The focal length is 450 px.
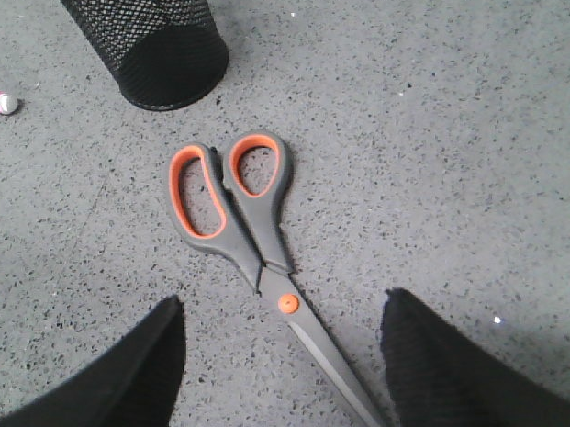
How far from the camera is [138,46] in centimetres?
27.5

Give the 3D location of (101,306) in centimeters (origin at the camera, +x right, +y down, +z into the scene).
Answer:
(-10.1, 5.1, 24.9)

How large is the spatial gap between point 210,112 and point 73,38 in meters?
0.158

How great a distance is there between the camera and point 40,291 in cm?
26.1

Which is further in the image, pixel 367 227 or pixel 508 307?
pixel 367 227

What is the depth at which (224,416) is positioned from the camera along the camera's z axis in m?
0.212

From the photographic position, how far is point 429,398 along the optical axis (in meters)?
0.087

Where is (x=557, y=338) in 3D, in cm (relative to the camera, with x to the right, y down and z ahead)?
(12.0, 5.5, 20.1)

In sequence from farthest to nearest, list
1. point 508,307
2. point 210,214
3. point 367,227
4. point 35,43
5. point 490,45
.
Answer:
point 35,43 > point 490,45 > point 210,214 > point 367,227 > point 508,307

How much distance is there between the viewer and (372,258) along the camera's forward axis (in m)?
0.234

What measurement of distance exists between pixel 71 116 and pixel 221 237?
0.166 metres

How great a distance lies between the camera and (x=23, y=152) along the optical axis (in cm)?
31.6

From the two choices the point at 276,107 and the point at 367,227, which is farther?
the point at 276,107

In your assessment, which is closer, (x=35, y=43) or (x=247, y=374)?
(x=247, y=374)

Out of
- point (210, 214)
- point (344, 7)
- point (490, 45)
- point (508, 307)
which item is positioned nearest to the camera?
point (508, 307)

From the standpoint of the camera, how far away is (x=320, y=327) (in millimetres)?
217

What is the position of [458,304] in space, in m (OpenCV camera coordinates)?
(0.082, 0.043, 0.215)

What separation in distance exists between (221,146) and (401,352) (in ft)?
0.693

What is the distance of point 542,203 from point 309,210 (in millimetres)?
120

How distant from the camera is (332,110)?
285mm

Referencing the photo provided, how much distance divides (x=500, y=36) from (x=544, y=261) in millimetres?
155

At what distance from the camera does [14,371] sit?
24.0 cm

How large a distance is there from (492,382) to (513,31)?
28.3 cm
